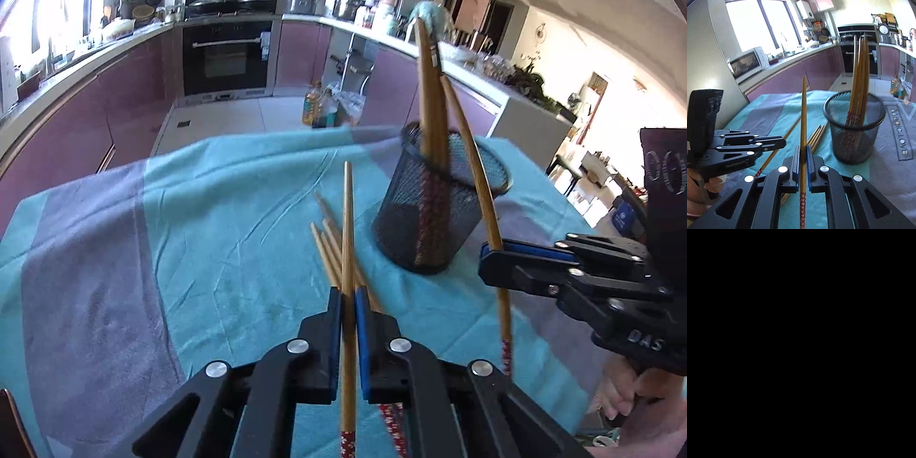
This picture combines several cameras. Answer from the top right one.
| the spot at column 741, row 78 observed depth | 0.8 metres. |
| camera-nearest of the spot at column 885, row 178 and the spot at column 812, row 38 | The spot at column 885, row 178. |
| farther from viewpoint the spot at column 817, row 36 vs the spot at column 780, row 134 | The spot at column 817, row 36. |
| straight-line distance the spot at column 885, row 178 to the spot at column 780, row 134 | 0.3 metres. |
